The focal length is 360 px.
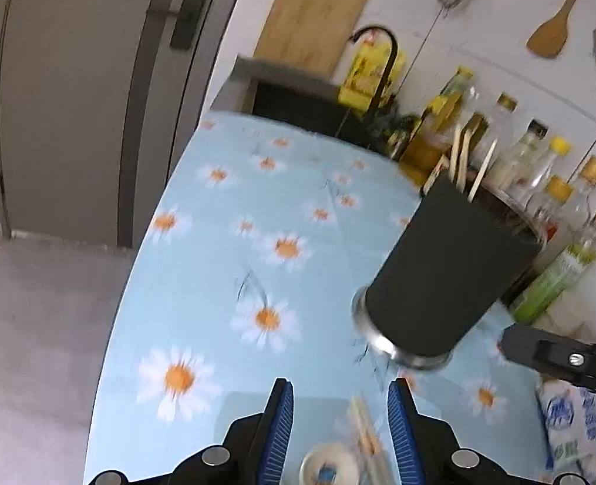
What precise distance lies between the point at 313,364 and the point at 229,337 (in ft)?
0.238

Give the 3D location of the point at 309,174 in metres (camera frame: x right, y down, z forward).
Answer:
(0.017, -0.107, 0.567)

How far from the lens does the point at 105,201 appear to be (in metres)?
1.325

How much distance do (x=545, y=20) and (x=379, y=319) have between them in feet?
2.341

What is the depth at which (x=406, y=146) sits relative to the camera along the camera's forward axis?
31.12 inches

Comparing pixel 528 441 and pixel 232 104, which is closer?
pixel 528 441

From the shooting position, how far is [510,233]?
0.228 meters

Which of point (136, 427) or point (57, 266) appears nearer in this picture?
point (136, 427)

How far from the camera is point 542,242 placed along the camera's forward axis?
24.5 centimetres

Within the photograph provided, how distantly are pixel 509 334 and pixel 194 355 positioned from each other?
21.6cm

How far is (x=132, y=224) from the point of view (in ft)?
4.621

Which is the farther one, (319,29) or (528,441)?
(319,29)

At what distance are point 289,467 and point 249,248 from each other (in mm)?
225

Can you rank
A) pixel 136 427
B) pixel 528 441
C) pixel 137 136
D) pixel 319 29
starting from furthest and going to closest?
pixel 137 136
pixel 319 29
pixel 528 441
pixel 136 427

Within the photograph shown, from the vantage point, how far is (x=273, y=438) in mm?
84

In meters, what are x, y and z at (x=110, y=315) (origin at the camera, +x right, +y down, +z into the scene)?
(-0.721, 0.246, 1.230)

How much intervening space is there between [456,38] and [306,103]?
48.5 centimetres

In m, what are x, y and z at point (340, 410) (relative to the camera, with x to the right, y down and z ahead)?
(0.031, 0.128, 0.256)

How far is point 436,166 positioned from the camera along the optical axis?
630mm

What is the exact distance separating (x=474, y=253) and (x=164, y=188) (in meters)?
1.271

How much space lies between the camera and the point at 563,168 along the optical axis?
1.505ft

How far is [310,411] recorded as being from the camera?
0.248m

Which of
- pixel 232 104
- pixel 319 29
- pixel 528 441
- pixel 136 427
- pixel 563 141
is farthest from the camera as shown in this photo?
pixel 319 29
